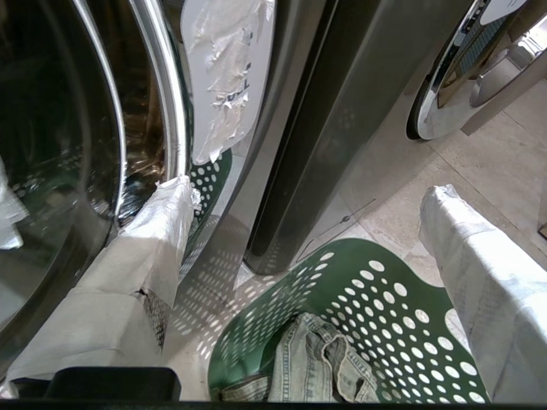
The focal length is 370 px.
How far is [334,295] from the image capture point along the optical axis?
0.566 metres

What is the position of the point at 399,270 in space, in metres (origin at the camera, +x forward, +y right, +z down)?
(0.453, 0.154, 0.080)

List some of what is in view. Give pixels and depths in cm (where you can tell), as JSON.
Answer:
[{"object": "basket", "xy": [396, 319], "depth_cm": 49.8}, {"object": "white pull sticker", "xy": [225, 73]}]

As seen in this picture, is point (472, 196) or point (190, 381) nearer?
point (190, 381)

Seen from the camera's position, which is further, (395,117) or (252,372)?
(252,372)

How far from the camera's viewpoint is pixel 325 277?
54.0 cm

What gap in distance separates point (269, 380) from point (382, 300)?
241 mm

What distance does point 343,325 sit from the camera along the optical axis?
1.938ft

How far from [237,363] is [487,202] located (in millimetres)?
803

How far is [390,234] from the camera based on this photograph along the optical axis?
2.800 feet

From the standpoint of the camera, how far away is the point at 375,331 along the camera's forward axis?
1.776ft

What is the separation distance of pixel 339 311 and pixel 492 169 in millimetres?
782

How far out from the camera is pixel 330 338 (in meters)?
0.557

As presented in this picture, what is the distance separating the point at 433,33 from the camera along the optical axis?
0.306 metres

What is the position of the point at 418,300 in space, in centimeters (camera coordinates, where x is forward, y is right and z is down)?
(45.2, 17.8, 11.8)

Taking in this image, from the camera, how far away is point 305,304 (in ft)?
2.048

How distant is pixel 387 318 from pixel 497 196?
28.53 inches
